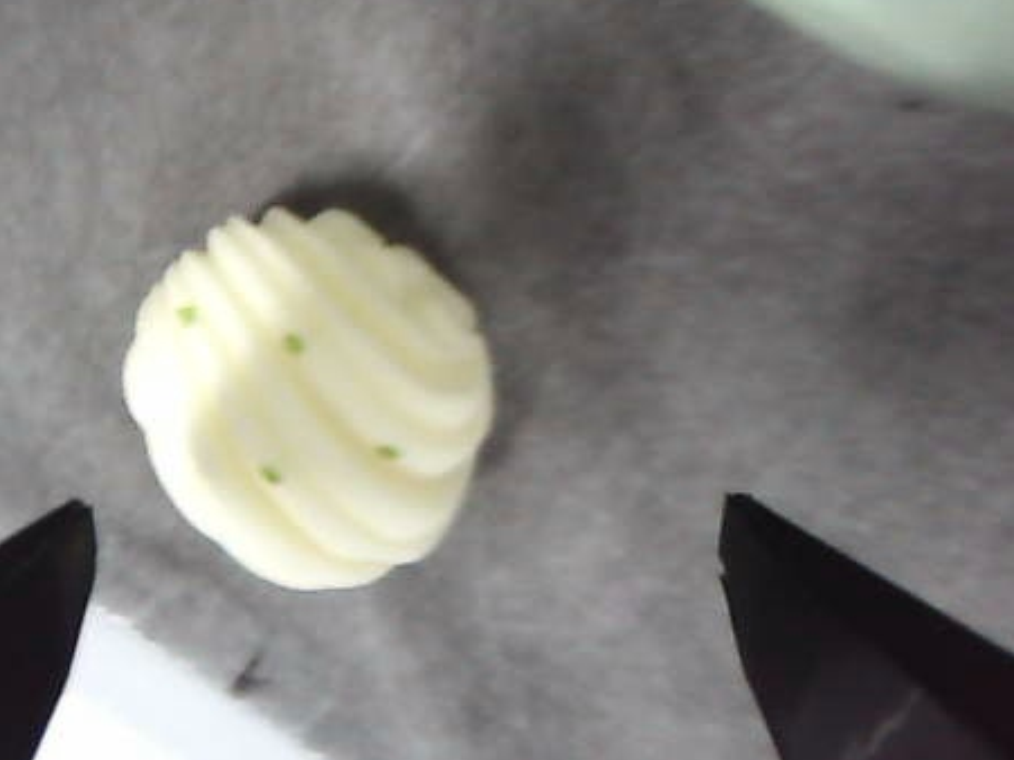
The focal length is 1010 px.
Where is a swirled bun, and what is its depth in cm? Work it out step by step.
Pixel: (313, 401)
Edge pixels: (164, 275), (457, 513)
Size in the image = √((457 - 164)² + (513 - 275)²) = 377 px
Real size ≈ 5.5 cm
Depth = focal length × real size / size in the image = 1010 × 5.5 / 377 = 14.7 cm
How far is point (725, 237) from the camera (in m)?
0.154
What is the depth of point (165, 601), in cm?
18.1
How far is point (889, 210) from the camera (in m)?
0.149
